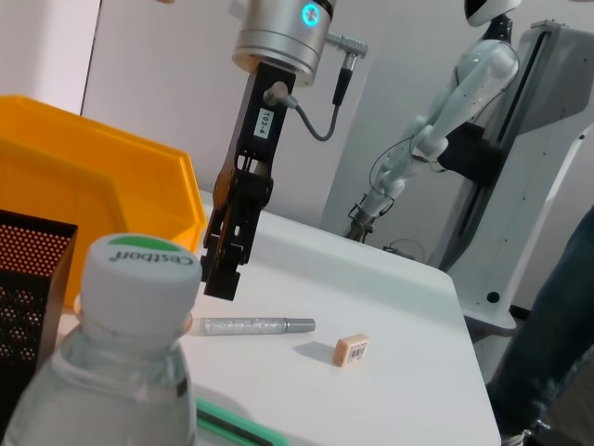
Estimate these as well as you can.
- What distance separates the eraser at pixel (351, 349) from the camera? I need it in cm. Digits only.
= 48.3
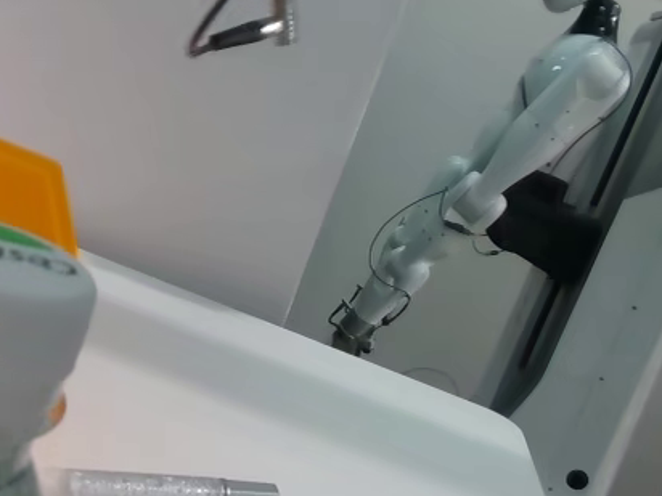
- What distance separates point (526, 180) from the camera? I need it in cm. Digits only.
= 195.3
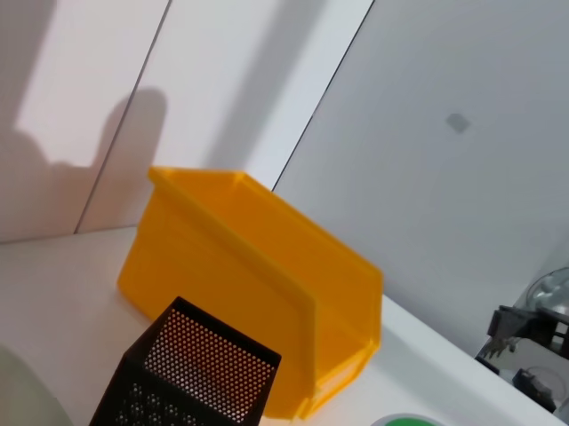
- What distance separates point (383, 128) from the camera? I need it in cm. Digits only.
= 81.2
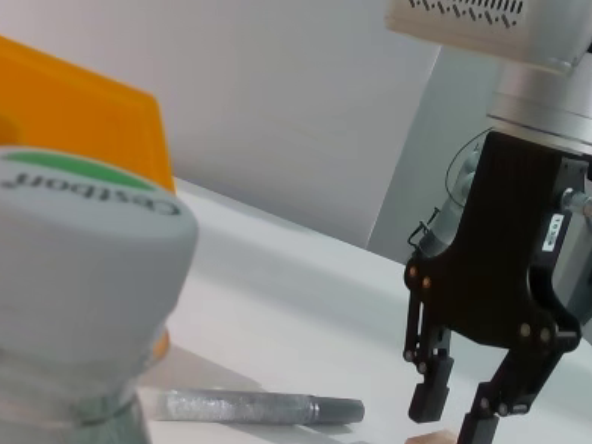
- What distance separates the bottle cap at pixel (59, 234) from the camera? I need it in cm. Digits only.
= 10.8
